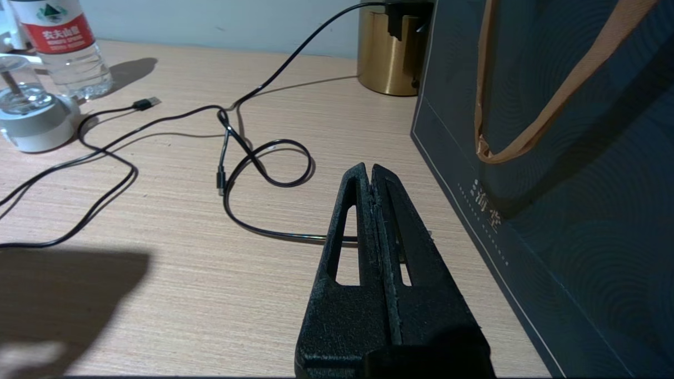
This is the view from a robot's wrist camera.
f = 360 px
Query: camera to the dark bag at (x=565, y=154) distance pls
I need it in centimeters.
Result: 18.9
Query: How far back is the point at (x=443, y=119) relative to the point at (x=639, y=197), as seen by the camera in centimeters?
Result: 16.8
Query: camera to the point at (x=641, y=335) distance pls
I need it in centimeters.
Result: 16.1
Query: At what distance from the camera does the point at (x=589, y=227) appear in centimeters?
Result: 18.0
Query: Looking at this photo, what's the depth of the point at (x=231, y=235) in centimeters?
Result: 29.7
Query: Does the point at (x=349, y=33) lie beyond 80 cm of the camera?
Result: no
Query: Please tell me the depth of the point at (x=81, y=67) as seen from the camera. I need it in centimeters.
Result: 42.6
